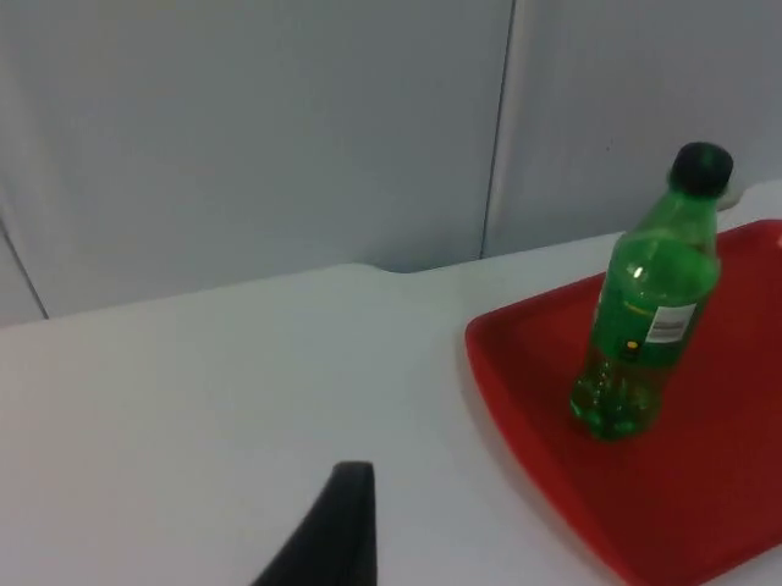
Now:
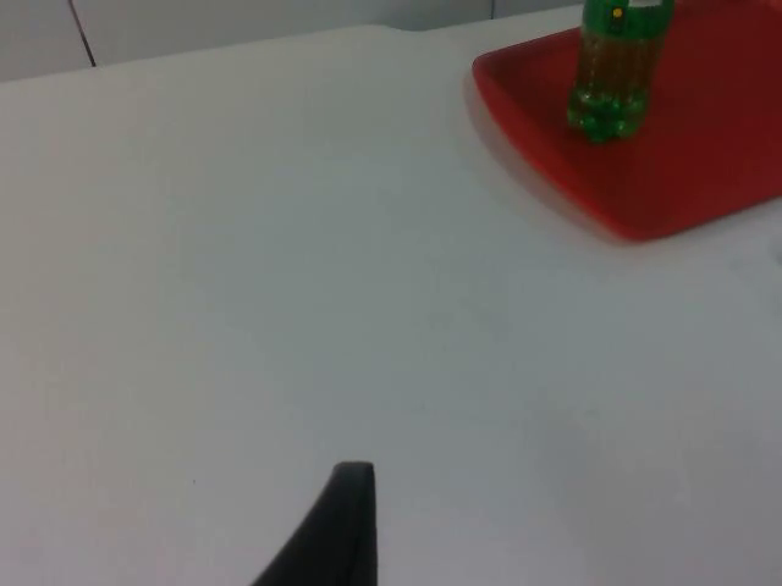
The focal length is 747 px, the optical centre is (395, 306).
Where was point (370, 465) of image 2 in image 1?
on the gripper
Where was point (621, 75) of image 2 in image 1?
[632, 391]
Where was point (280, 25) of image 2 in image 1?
[256, 267]
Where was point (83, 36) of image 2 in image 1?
[35, 290]
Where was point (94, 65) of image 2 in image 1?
[46, 316]
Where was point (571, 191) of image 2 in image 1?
[580, 526]
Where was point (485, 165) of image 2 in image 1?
[481, 469]
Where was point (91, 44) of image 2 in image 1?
[43, 297]
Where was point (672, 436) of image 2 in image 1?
out of view
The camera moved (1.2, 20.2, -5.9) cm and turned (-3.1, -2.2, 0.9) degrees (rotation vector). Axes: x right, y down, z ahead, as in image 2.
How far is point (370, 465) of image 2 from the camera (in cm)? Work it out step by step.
Match in image 1: it moves with the camera, so can't triangulate
Estimated depth ≈ 40.9 cm
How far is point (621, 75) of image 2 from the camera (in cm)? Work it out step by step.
Match in image 1: (632, 391)
Lens distortion: small
Without the rotation = (632, 391) rotated by (3.1, 2.2, -0.9) degrees = (664, 347)
Disparity in y = 347 − 75 = 272 px
Pixels from centre = 347 − 306 = 41 px
Depth = (focal length × move down − pixels from centre × move ahead) / disparity = (747 × 20.2 − 41 × (-5.9)) / 272 = (15089.4 − (-241.9)) / 272 = 15331.3 / 272 = 56.4 cm
